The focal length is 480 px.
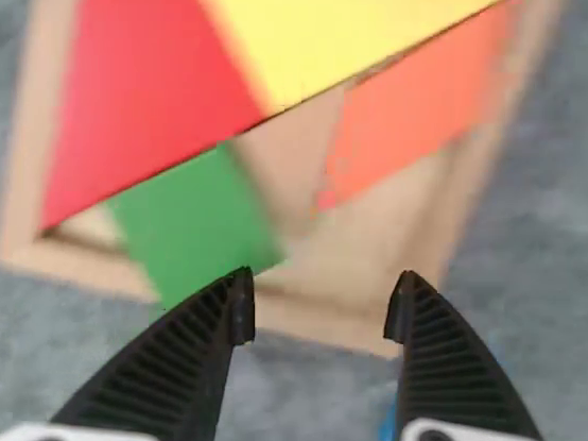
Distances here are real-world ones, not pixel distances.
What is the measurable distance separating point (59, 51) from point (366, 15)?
7.5 centimetres

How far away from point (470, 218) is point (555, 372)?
71mm

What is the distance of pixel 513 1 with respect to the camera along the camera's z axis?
122mm

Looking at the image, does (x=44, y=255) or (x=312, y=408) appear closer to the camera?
(x=44, y=255)

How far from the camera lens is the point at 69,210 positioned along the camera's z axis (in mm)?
127

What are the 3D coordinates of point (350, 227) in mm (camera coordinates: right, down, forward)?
(17, 2, 140)

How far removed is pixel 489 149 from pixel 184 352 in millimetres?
98

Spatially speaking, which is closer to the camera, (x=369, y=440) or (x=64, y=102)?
(x=64, y=102)

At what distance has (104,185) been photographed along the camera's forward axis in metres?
0.126

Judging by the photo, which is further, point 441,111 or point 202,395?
point 441,111

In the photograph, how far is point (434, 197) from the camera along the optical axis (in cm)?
14.2

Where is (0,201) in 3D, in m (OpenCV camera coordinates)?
(-0.080, -0.005, 0.131)

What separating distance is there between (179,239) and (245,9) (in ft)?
0.200

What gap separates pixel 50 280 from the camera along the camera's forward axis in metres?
0.140

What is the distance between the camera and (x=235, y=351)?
155 mm

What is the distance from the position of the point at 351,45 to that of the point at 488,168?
0.058 meters

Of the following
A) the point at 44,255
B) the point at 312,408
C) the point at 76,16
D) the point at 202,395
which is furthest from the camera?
the point at 312,408

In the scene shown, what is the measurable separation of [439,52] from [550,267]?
0.272 ft

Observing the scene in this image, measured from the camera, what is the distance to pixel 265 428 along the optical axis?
166mm

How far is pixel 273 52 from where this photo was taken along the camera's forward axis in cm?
11.8

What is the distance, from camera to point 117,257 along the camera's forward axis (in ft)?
0.445

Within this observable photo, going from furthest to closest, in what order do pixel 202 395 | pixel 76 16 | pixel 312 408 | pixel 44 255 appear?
1. pixel 312 408
2. pixel 44 255
3. pixel 76 16
4. pixel 202 395

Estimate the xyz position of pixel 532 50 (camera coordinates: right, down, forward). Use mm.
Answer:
(63, -45, 127)
